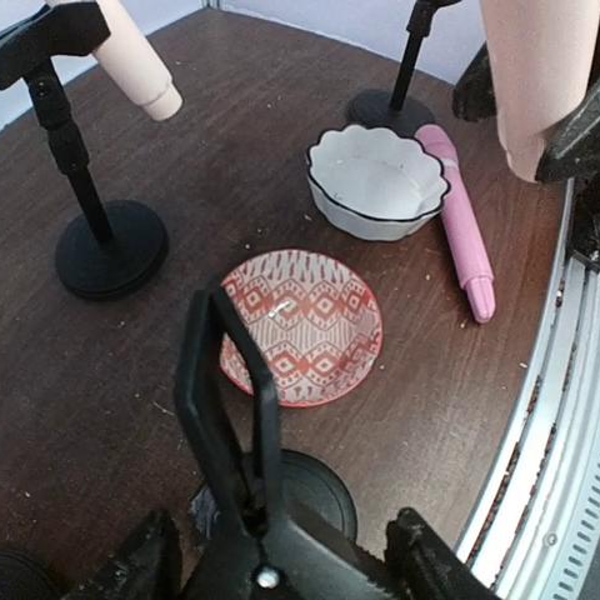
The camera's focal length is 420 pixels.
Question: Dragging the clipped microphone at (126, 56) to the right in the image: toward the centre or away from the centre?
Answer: Toward the centre.

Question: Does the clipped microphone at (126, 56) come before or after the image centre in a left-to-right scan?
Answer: Before.

